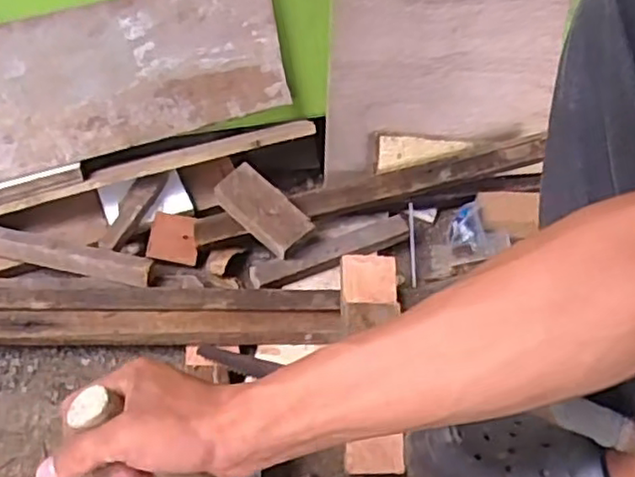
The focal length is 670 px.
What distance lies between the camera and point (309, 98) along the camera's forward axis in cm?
88.4

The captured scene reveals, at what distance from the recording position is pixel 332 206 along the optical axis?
0.827 metres

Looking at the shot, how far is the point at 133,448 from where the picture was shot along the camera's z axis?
356mm

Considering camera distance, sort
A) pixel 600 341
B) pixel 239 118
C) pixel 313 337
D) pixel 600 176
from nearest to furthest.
pixel 600 341
pixel 600 176
pixel 313 337
pixel 239 118

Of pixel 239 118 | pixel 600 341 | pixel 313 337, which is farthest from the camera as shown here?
pixel 239 118

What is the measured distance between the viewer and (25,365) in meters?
0.727

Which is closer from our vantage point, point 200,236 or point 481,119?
point 200,236

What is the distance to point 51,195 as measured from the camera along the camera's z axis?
77.8 cm

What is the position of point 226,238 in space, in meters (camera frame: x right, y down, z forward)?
(-0.108, -0.001, 0.798)

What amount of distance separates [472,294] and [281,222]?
44.7 cm

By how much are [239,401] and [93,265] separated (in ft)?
1.456

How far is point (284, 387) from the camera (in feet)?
1.197

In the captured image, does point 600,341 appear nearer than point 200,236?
Yes

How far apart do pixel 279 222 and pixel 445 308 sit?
0.442 m

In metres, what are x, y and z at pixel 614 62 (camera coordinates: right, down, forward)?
(0.171, -0.101, 0.384)

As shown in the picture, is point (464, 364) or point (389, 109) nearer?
point (464, 364)

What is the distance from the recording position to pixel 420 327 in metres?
0.350

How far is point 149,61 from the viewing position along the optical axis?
0.800 m

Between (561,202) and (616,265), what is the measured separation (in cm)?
15.1

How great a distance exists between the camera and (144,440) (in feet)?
1.172

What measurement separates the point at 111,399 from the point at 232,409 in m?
0.072

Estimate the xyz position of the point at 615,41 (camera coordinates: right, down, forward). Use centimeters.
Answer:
(16.7, -11.0, 37.3)

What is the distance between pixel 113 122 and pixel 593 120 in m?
0.569
